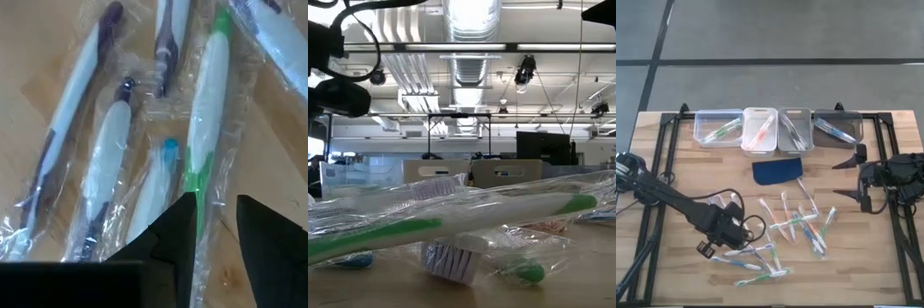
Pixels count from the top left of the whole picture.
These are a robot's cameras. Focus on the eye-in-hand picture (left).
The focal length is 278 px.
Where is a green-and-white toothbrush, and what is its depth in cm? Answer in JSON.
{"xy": [206, 111], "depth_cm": 12.1}
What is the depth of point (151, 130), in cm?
13.0
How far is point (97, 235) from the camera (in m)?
0.143
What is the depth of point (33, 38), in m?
0.122
